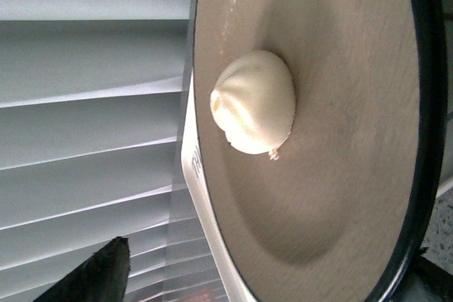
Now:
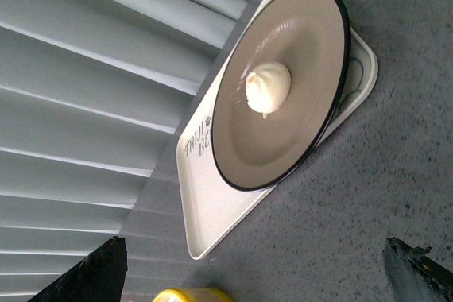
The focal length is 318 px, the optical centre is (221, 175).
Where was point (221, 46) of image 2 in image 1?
[187, 15]
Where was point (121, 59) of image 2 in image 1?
[65, 92]
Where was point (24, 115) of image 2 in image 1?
[4, 186]
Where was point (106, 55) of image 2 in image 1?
[43, 96]
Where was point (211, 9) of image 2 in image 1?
out of view
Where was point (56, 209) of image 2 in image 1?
[94, 250]
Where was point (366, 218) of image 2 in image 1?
out of view
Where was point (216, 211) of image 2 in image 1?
hidden
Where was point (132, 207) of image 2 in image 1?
[168, 221]
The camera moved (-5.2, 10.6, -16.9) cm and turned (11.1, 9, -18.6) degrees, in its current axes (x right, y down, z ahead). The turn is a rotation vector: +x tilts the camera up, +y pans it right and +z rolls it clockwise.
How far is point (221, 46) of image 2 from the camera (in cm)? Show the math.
Same point in image 1: (187, 15)
Lens distortion: small
With the camera's turn undone = (187, 15) rotated by (-11.1, -9, 18.6) degrees = (181, 73)
Disparity in x = 181 - 221 = -40 px
Pixels from centre = 181 - 221 = -40 px
Depth = (focal length * move right - pixels from centre * move ahead) / disparity = (318 * (-5.2) - (-40) * (-16.9)) / (-40) = (-1653.6 - 676) / (-40) = -2329.6 / (-40) = 58.2 cm
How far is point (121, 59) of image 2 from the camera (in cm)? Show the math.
Same point in image 1: (65, 92)
Lens distortion: small
With the camera's turn undone = (65, 92) rotated by (-11.1, -9, 18.6) degrees = (35, 95)
Disparity in x = 35 - 121 = -86 px
Pixels from centre = 35 - 221 = -186 px
Depth = (focal length * move right - pixels from centre * move ahead) / disparity = (318 * (-5.2) - (-186) * (-16.9)) / (-86) = (-1653.6 - 3143.4) / (-86) = -4797 / (-86) = 55.8 cm
